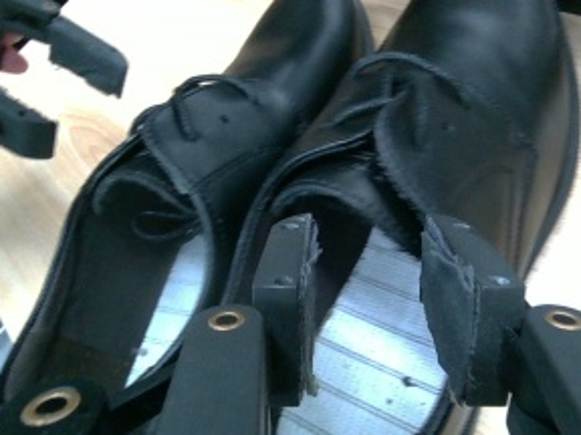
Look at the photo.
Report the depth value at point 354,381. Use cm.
around 19.6 centimetres

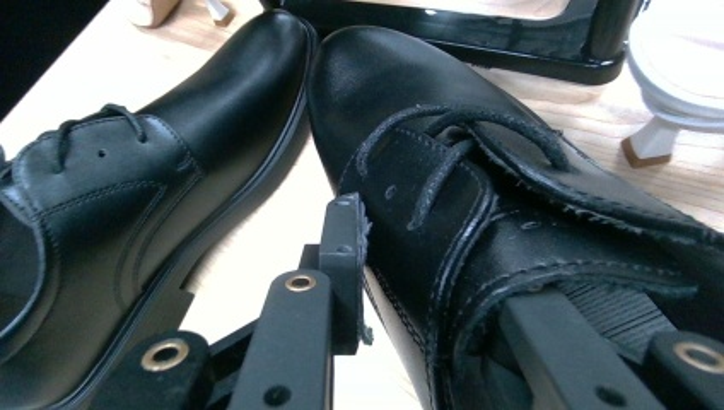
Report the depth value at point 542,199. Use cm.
around 8.0 centimetres

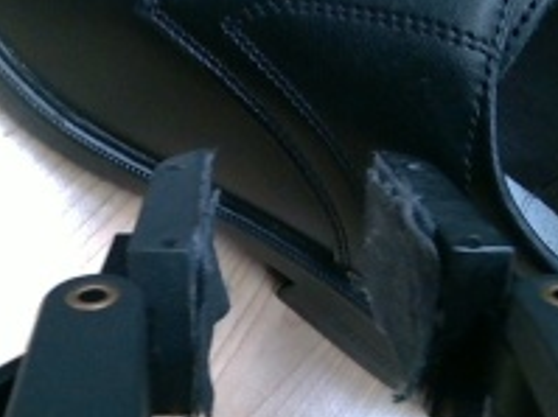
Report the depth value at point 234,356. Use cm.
around 17.2 centimetres

